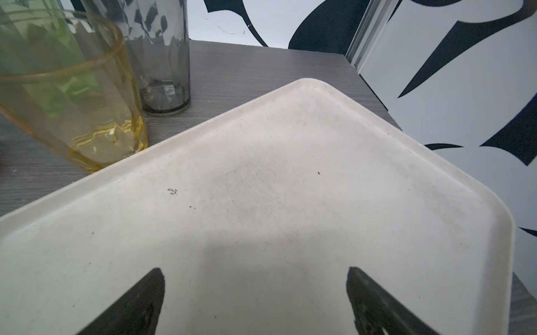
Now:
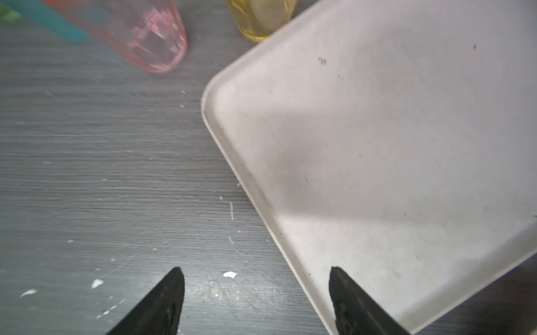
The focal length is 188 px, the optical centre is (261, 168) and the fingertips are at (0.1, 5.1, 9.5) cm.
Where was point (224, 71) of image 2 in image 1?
[16, 210]
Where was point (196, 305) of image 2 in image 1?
out of view
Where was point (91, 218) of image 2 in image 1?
out of view
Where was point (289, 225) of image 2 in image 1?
out of view
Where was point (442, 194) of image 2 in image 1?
out of view
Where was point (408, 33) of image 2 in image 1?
[260, 164]
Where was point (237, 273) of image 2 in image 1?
out of view
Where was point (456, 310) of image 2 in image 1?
out of view
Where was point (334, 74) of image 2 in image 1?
[186, 205]
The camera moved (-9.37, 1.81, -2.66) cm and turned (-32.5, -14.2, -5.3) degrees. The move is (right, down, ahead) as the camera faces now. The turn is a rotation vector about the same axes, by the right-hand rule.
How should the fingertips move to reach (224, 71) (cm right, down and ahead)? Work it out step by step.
In image 1: (16, 210)
Lens distortion: small
With the camera's turn undone = (16, 210) rotated by (32.5, 14.2, 5.3) degrees = (104, 85)
Disparity in x = 104 − 224 = -120 px
Pixels from centre = 104 − 261 = -157 px
Depth = (focal length × move right − pixels from centre × move ahead) ÷ disparity = (188 × (-9.37) − (-157) × (-2.66)) ÷ (-120) = (-1761.56 − 417.62) ÷ (-120) = -2179.18 ÷ (-120) = 18.2 cm
Right of the camera ≈ -3.6 cm
Down from the camera ≈ -8.8 cm
From the fingertips = (right, down, depth) − fingertips = (-3.6, -8.8, 18.2) − (0.1, 5.1, 9.5) = (-3.7, -13.9, 8.7) cm
Would closing now pinch that exact spot? no
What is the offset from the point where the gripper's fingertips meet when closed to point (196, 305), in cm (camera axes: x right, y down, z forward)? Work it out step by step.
In image 1: out of view, so can't triangulate
Estimated depth ≈ 18.0 cm
Right of the camera ≈ -6.2 cm
Down from the camera ≈ 12.3 cm
From the fingertips = (right, down, depth) − fingertips = (-6.2, 12.3, 18.0) − (0.1, 5.1, 9.5) = (-6.3, 7.2, 8.5) cm
Would closing now pinch that exact spot? no
